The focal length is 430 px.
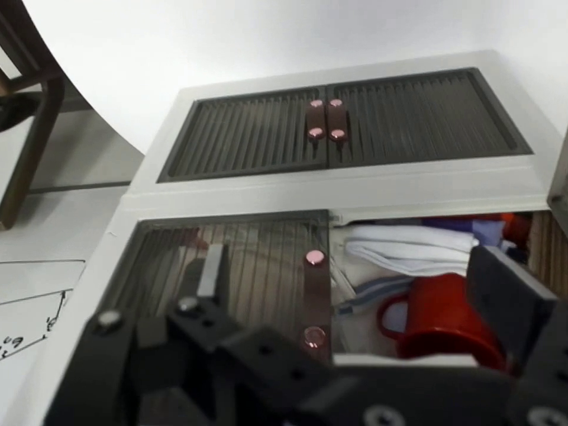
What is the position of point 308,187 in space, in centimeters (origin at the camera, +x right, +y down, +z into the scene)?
(2.4, -2.5, 43.8)

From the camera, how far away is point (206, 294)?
121 millimetres

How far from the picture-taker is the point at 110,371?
89 mm

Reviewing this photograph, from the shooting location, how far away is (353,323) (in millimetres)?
454

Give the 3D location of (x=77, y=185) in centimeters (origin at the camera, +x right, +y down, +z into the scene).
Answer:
(-54.2, -7.2, 111.9)

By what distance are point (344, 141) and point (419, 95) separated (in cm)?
13.1

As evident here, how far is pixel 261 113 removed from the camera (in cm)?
58.2

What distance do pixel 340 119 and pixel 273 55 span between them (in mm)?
202

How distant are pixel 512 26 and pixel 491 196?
0.346 m

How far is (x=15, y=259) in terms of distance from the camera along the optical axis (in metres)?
0.946

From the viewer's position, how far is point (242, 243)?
0.408m

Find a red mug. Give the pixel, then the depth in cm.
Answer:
(441, 313), 38.1 cm

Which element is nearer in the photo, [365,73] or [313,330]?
[313,330]

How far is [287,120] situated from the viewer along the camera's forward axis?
1.814 feet

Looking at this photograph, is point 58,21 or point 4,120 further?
point 4,120

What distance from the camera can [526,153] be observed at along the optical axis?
0.425m

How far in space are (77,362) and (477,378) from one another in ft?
0.283

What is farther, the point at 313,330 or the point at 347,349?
the point at 347,349
